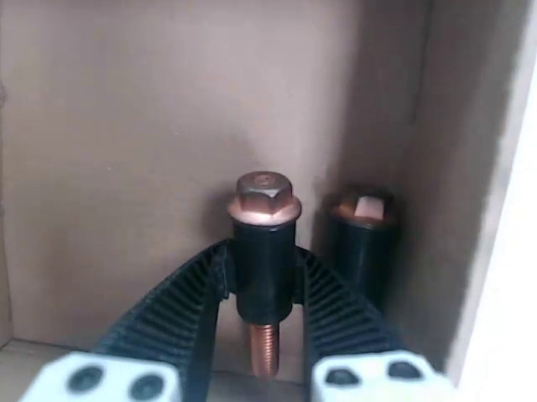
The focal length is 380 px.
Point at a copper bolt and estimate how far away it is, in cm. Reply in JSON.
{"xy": [264, 199], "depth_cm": 10.8}
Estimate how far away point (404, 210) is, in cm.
12.2
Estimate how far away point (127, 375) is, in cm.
7.3
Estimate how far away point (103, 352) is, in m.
0.084
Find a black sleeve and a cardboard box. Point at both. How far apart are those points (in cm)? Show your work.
Black sleeve: pixel (264, 280), depth ≈ 12.0 cm
Cardboard box: pixel (127, 125), depth ≈ 13.2 cm
Offset across the image ≈ 7.1 cm
Depth offset = 13.2 − 12.0 = 1.2 cm
Distance = √(offset across the image² + depth offset²) = √(7.1² + 1.2²) = 7.2 cm
